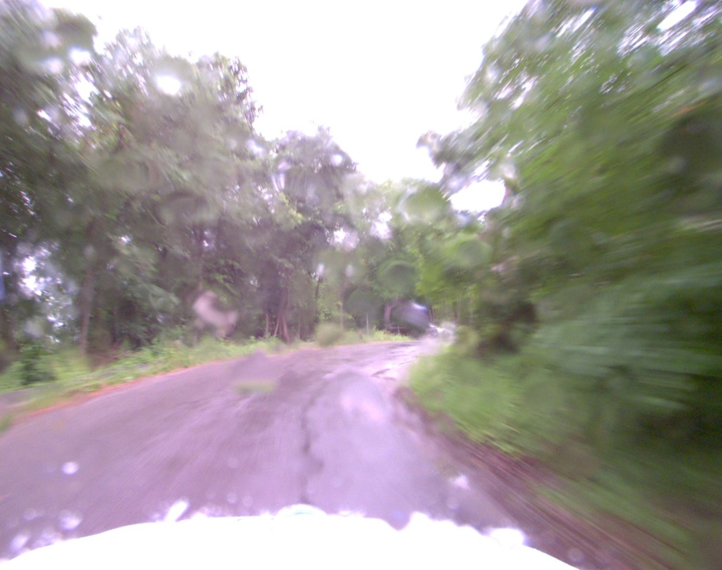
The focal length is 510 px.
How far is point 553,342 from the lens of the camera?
15.0ft

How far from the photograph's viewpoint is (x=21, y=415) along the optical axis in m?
7.50

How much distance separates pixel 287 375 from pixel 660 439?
12.1 metres

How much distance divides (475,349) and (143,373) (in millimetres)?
9163

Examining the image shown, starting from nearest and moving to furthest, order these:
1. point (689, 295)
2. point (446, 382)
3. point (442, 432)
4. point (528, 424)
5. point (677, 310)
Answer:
point (677, 310), point (689, 295), point (528, 424), point (442, 432), point (446, 382)

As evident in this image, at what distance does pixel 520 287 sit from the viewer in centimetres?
1134

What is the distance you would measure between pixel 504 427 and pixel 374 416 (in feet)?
8.23

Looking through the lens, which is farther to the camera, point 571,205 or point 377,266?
point 377,266

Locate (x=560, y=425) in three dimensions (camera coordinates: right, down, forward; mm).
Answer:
(2136, 1541, 5975)

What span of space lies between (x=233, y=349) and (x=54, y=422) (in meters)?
16.9

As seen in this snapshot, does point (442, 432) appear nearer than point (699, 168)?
No

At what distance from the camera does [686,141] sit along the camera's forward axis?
462 cm

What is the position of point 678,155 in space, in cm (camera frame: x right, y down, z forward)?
(247, -100, 470)

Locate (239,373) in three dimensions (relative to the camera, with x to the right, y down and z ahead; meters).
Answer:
(-3.83, 2.74, 15.31)

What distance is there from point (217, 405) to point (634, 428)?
671cm

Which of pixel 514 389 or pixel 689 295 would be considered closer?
pixel 689 295

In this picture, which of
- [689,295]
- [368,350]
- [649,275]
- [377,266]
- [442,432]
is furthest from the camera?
[377,266]

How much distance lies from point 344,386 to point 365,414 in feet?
13.4

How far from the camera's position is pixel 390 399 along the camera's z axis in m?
10.7

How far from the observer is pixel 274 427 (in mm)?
7264

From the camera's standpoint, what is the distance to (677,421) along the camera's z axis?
4948mm

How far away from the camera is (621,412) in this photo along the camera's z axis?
4.86 meters

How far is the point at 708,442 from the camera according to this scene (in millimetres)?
4502
